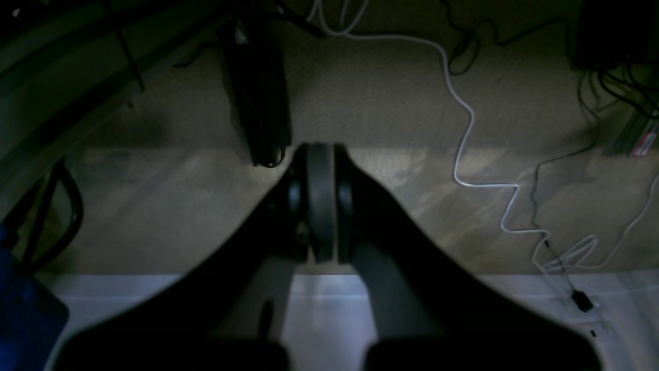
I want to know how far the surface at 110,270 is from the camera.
104.7 centimeters

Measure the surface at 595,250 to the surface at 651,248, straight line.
25.4 centimeters

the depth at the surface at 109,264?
102.5 centimeters

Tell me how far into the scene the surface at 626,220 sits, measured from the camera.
102.6 centimeters

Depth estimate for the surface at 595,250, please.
113.3 centimeters

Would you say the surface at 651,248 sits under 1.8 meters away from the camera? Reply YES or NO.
YES

